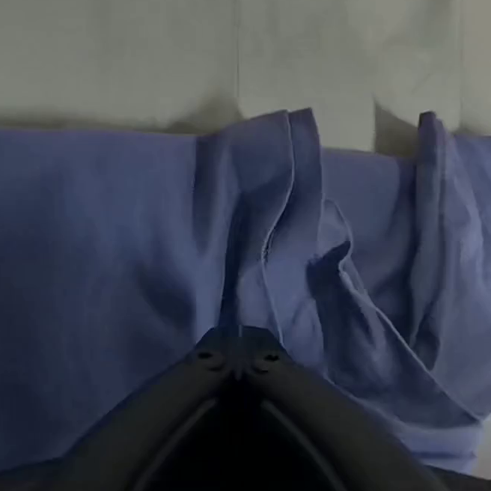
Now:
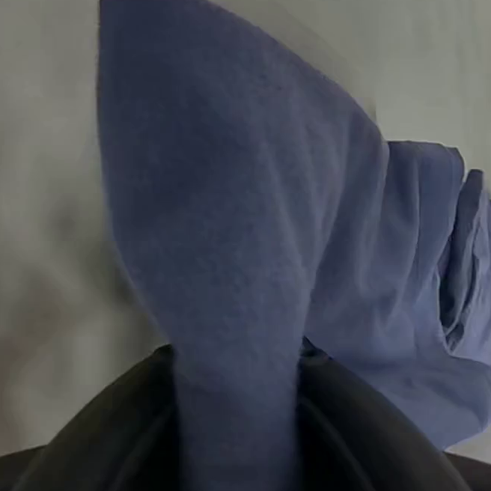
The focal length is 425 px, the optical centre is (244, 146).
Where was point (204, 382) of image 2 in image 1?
moved
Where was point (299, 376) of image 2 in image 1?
on the gripper
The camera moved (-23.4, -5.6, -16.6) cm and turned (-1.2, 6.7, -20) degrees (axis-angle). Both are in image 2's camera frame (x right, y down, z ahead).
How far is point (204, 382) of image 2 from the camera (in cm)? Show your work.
Same point in image 1: it moved, so can't triangulate
Estimated depth ~ 7.2 cm
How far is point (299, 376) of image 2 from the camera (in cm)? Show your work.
Same point in image 1: it moves with the camera, so can't triangulate
Estimated depth ~ 7.9 cm
